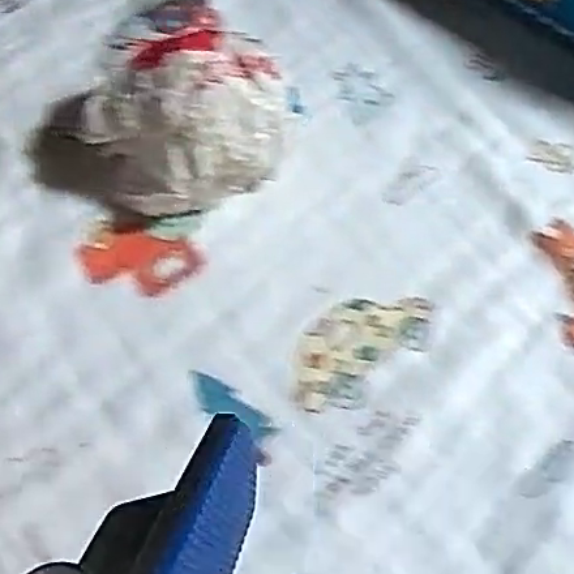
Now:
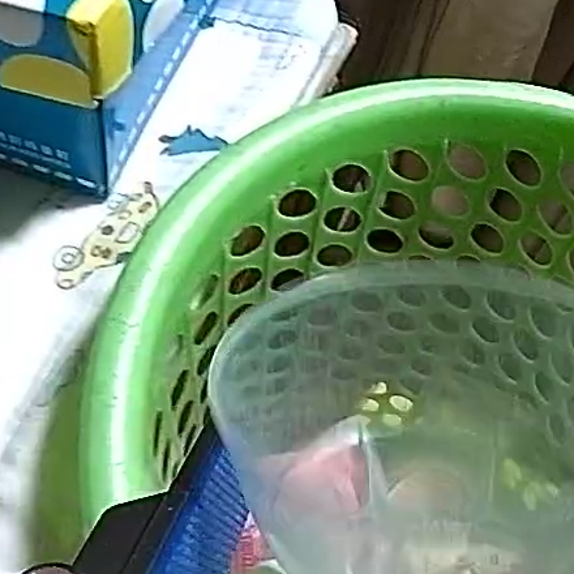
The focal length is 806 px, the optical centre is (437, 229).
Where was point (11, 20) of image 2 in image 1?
out of view
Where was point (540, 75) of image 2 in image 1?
out of view
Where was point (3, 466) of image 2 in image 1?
out of view
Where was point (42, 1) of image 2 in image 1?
out of view
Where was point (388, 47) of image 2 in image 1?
out of view
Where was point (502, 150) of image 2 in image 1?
out of view
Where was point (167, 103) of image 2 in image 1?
out of view
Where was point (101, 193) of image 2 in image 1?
out of view
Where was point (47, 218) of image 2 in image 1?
out of view
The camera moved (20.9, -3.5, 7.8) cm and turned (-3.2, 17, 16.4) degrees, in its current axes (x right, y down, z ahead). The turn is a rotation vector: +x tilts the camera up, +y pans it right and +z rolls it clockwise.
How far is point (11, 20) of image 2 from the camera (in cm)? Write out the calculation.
Match in image 1: out of view, so can't triangulate
Estimated depth ≈ 19.7 cm
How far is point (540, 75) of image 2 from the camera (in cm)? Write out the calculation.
Match in image 1: out of view, so can't triangulate
Estimated depth ≈ 93.8 cm
